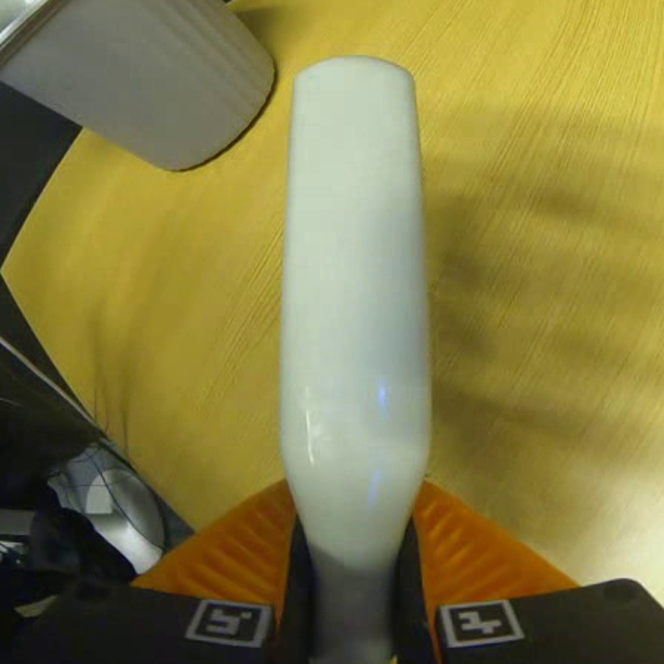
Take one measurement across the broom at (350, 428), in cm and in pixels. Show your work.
True span ≈ 3.1 cm
Opposite edges: (279, 428), (428, 429)
Span in pixels = √((428 - 279)² + (429 - 428)²) = 149 px
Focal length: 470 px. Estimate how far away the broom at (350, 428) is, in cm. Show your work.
Depth = focal length · true span / span in pixels = 470 · 3.1 / 149 = 9.8 cm
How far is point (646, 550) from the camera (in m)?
0.16
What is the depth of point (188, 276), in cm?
38.5
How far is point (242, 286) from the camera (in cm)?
34.9
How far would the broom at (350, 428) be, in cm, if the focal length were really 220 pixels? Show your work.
Depth = focal length · true span / span in pixels = 220 · 3.1 / 149 = 4.6 cm
